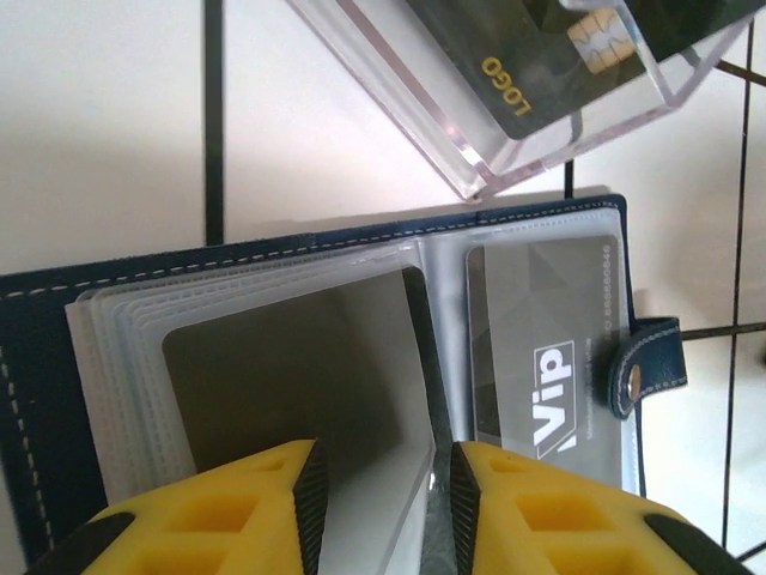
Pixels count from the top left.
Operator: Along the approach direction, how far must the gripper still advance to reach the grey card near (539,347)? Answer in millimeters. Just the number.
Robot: 33
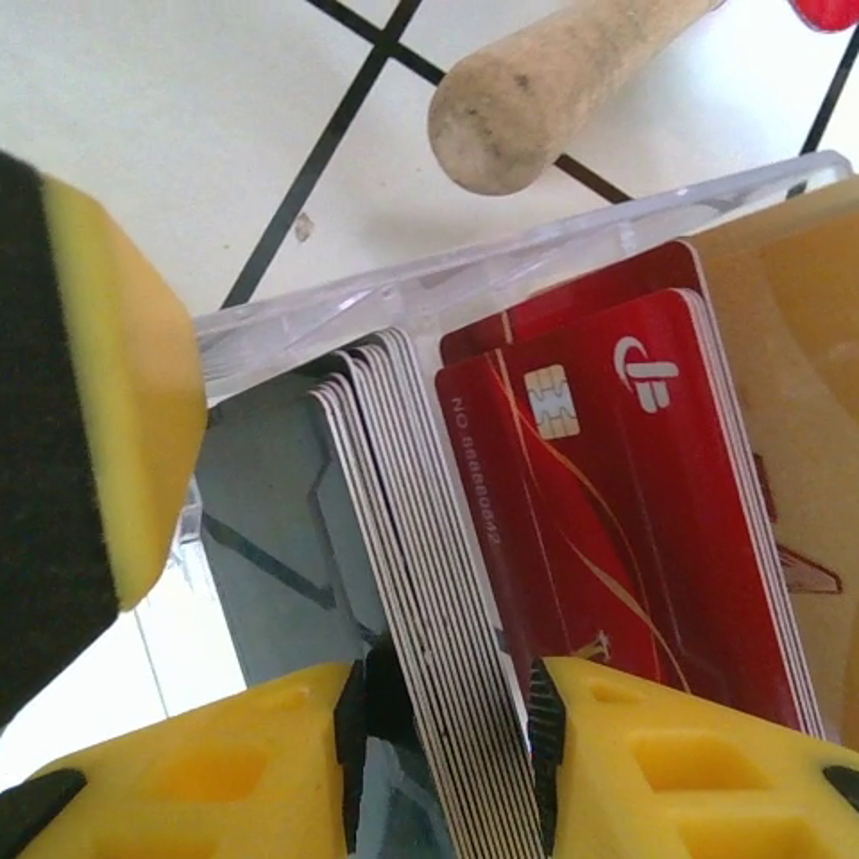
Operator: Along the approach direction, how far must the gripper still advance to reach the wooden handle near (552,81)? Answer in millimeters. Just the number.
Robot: 54
